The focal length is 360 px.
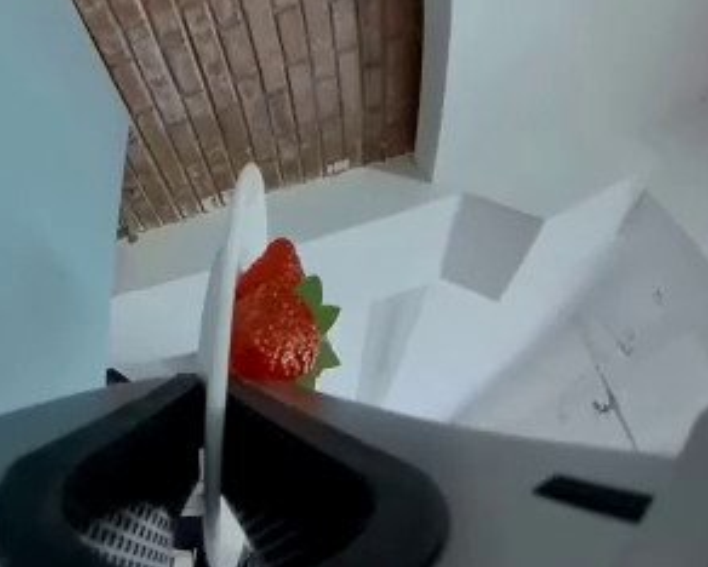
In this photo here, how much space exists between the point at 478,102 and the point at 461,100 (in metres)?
0.043

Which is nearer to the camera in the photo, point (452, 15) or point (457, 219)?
point (452, 15)

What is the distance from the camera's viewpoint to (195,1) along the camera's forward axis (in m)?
0.393

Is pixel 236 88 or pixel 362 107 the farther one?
pixel 362 107

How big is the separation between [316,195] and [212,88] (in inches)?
14.68

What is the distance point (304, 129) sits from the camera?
27.11 inches

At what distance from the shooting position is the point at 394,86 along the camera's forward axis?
26.69 inches

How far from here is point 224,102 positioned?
1.851ft

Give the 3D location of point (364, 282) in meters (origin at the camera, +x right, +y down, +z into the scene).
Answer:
(0.030, -0.003, 1.042)

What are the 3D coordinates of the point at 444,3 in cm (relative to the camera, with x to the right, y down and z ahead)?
(18.1, -42.9, 51.2)

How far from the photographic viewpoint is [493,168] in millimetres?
886

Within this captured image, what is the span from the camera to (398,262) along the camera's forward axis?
3.342ft

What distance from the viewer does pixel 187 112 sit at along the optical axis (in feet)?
1.807

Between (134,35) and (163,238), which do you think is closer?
(134,35)

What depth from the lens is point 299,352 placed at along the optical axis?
0.113 m

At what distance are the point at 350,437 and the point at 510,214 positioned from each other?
0.933 meters

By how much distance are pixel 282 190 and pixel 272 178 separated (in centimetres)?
7.6
